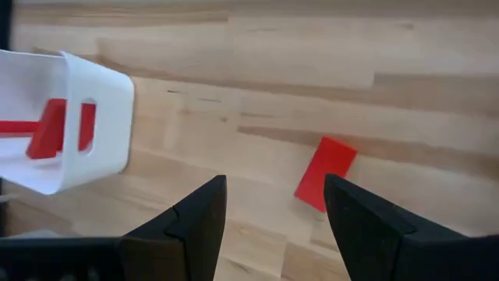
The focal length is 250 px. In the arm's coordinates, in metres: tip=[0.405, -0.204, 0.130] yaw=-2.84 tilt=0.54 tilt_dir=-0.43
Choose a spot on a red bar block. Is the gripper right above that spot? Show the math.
Red bar block: at (335, 154)
Going straight down, the gripper lands at: (323, 161)
Offset right in the picture ≈ 0.010 m
Offset up in the picture ≈ 0.006 m
Picture right, in the arm's axes = (cos(yaw), sin(yaw)) = (cos(-2.84), sin(-2.84)) = (-0.955, -0.297)
Picture up, in the arm's axes = (-sin(yaw), cos(yaw)) = (0.297, -0.955)
Move = offset right × picture right + offset up × picture up = 0.010 × (-0.955, -0.297) + 0.006 × (0.297, -0.955) = (-0.008, -0.009) m
Target = tip + move = (0.405, -0.204) + (-0.008, -0.009) = (0.397, -0.213) m
Distance to move = √((-0.008)² + (-0.009)²) = 0.012 m
Lined up (within 0.02 m)? 0.012 < 0.02, so yes
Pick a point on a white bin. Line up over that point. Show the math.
White bin: at (40, 77)
Going straight down, the gripper lands at: (323, 161)
Offset right in the picture ≈ -0.390 m
Offset up in the picture ≈ 0.108 m
Picture right, in the arm's axes = (cos(yaw), sin(yaw)) = (cos(-2.84), sin(-2.84)) = (-0.955, -0.297)
Picture up, in the arm's axes = (-sin(yaw), cos(yaw)) = (0.297, -0.955)
Move = offset right × picture right + offset up × picture up = -0.390 × (-0.955, -0.297) + 0.108 × (0.297, -0.955) = (0.405, 0.013) m
Target = tip + move = (0.405, -0.204) + (0.405, 0.013) = (0.810, -0.191) m
Distance to move = √(0.405² + 0.013²) = 0.405 m
Lined up to begin with (within 0.02 m)? 0.405 ≥ 0.02, so no
